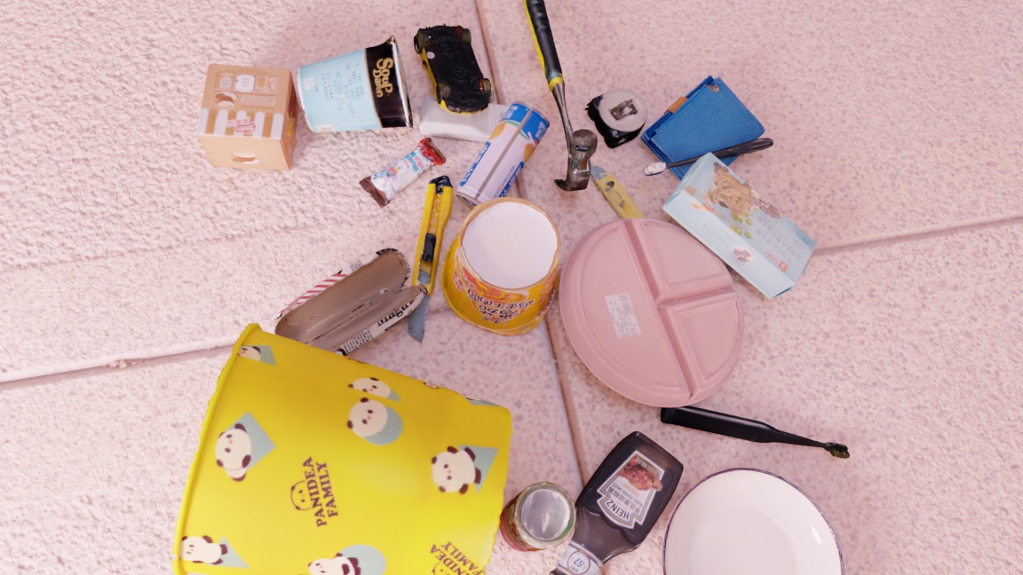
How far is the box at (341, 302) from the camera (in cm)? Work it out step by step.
Opposite edges: (276, 334), (403, 254)
True size ≈ 16.2 cm
Size in pixels = √((403 - 276)² + (334 - 254)²) = 150 px
Focal length ≈ 810 px
Depth = focal length · true size / size in pixels = 810 · 16.2 / 150 = 87.5 cm
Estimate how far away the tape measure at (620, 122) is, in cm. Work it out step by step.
Opposite edges: (605, 92), (633, 139)
True size ≈ 6.9 cm
Size in pixels = √((633 - 605)² + (139 - 92)²) = 55 px
Depth = focal length · true size / size in pixels = 810 · 6.9 / 55 = 101.6 cm
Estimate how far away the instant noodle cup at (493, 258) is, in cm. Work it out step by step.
Opposite edges: (499, 197), (499, 334)
True size ≈ 15.1 cm
Size in pixels = 334 - 197 = 137 px
Depth = focal length · true size / size in pixels = 810 · 15.1 / 137 = 89.3 cm
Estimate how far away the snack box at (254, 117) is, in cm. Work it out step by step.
Opposite edges: (248, 66), (248, 169)
True size ≈ 11.9 cm
Size in pixels = 169 - 66 = 103 px
Depth = focal length · true size / size in pixels = 810 · 11.9 / 103 = 93.6 cm
